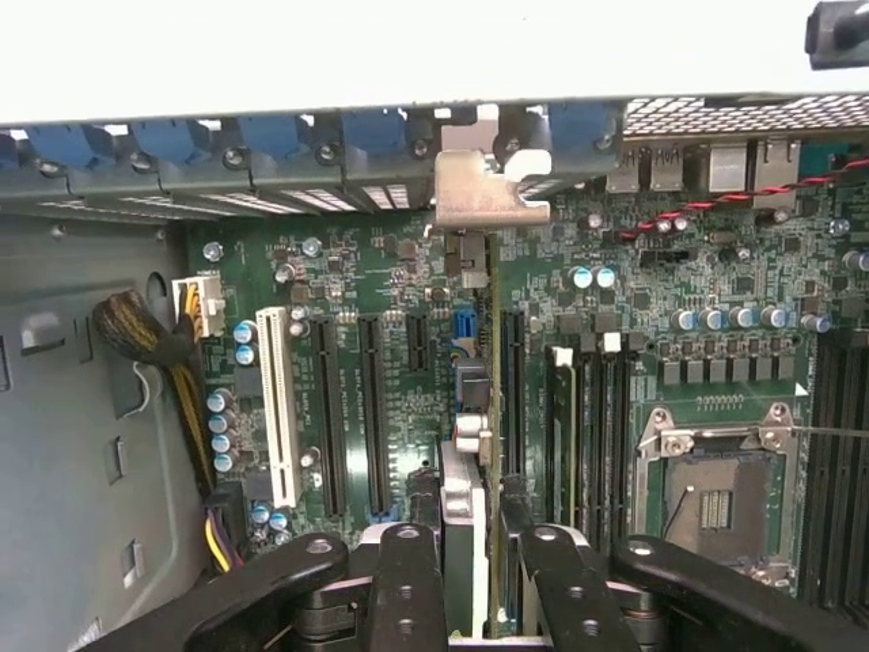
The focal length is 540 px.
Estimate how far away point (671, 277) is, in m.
0.232
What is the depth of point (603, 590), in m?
0.086
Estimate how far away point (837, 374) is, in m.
0.240
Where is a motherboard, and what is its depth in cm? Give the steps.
Pixel: (641, 353)
Edge pixels: (209, 391), (813, 388)
Size in pixels = √((813 - 209)² + (391 - 388)²) = 604 px
True size ≈ 27.3 cm
Distance = focal length × true size / size in pixels = 540 × 27.3 / 604 = 24.4 cm
